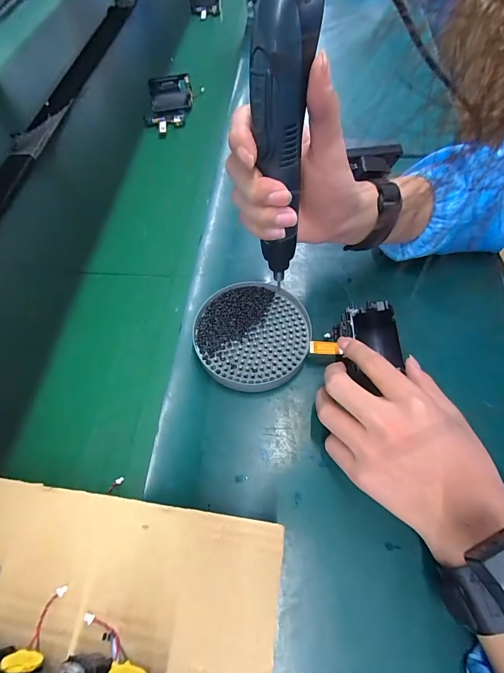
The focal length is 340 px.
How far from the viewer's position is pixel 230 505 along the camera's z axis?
0.278 meters

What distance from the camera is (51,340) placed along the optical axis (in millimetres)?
403

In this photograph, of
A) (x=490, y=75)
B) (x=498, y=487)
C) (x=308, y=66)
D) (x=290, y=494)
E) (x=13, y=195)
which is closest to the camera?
(x=308, y=66)

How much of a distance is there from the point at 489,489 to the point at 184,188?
1.553 ft

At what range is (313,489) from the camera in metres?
0.284

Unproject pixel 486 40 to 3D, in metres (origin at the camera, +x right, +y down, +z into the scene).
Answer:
(0.425, -0.536, 0.624)

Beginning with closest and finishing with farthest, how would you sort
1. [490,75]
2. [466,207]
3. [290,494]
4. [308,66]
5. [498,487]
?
[308,66] < [498,487] < [290,494] < [466,207] < [490,75]

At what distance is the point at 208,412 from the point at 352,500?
5.62 inches

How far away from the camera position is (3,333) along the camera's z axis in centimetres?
40.8

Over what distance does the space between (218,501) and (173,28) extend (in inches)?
45.16

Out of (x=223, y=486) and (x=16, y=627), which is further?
(x=223, y=486)

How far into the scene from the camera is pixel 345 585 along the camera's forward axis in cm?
25.7

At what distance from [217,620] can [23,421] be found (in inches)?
10.52

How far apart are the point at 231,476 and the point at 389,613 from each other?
0.150m

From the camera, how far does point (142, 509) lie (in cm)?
23.9

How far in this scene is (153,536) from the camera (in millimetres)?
230

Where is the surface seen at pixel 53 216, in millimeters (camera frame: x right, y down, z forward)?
(-306, -185, 532)

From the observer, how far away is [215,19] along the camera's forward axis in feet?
2.449

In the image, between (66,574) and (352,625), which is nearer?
(66,574)

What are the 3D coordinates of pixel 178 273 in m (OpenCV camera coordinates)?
(-0.087, -0.075, 0.407)

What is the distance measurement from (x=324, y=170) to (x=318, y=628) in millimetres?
326

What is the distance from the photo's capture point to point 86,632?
205mm

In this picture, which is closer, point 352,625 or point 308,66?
point 308,66
